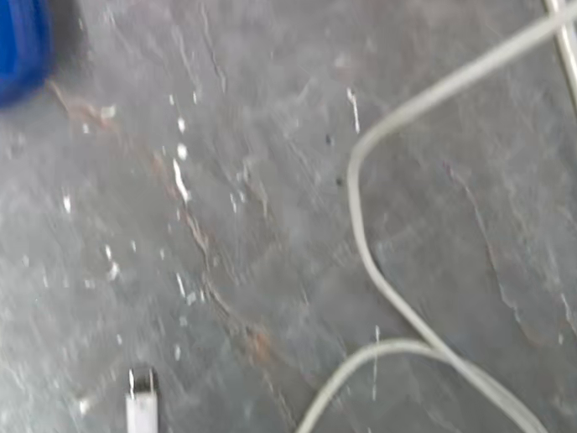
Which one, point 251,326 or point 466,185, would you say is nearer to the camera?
point 251,326

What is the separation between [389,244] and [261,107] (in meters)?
0.07

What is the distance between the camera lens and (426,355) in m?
0.23

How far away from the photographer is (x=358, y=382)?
220 mm

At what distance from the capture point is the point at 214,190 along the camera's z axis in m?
0.21

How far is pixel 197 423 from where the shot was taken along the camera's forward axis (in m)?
0.20

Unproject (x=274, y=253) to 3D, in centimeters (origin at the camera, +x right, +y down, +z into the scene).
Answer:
(-0.7, 1.2, 21.3)

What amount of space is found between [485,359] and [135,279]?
0.14 metres

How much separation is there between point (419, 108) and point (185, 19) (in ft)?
0.33

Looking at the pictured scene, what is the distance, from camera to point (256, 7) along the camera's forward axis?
21.5cm

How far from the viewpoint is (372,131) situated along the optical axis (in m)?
0.23

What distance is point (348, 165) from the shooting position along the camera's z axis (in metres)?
0.22

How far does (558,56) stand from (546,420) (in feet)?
0.45

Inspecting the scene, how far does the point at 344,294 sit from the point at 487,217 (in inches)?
2.62

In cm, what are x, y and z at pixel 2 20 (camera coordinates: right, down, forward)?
(-8.9, -5.7, 15.9)

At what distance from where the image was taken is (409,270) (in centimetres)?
22.9

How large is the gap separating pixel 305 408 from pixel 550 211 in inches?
4.89

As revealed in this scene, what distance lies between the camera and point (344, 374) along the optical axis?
0.709 ft

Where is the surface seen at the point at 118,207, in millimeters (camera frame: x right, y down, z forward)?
(-62, -3, 196)
